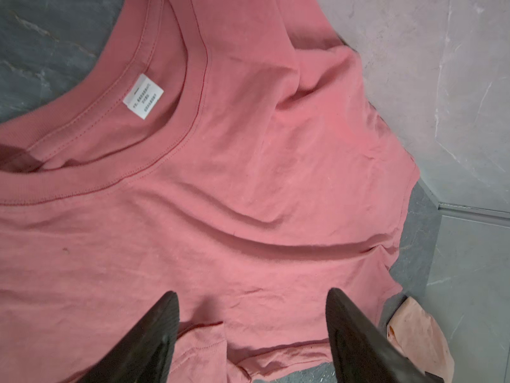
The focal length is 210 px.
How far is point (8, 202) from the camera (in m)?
0.133
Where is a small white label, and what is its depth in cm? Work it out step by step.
Position in the image: (146, 92)
Opposite edges: (132, 111), (153, 82)
Size in pixels = √((153 − 132)² + (111 − 82)²) = 36 px
Real size ≈ 2.7 cm
Distance = focal length × real size ÷ size in pixels = 210 × 2.7 ÷ 36 = 15.8 cm
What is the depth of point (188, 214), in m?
0.201
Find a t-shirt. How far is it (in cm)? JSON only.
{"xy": [237, 201], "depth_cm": 23.0}
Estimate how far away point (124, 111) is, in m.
0.164
